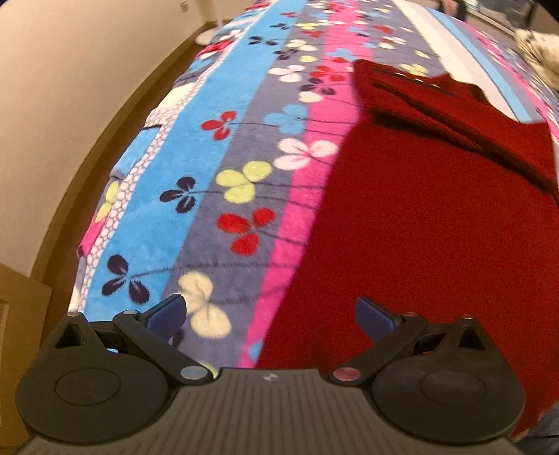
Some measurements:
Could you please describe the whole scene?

A dark red garment is spread out on a blanket with blue, grey and pink stripes and colourful flowers. A brown edge and a pale wall are on the left, with a brown cardboard-like object in the lower left. Two black gripper fingers reach in from the bottom of the view.

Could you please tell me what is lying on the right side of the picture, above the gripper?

A dark red garment

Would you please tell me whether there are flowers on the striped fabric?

Yes, there are.

Estimate the distance that separates the striped flowered blanket near <217, 147> and the dark red knit sweater near <419, 224>. Use cm. Roughly is fine. Answer in a sentence.

The Euclidean distance from the striped flowered blanket near <217, 147> to the dark red knit sweater near <419, 224> measures 28 cm.

Could you estimate how far the point at <256, 121> is from the camera in cm? Roughly is fine. Answer in a sentence.

Along the camera's viewing axis, the point at <256, 121> is 36 cm out.

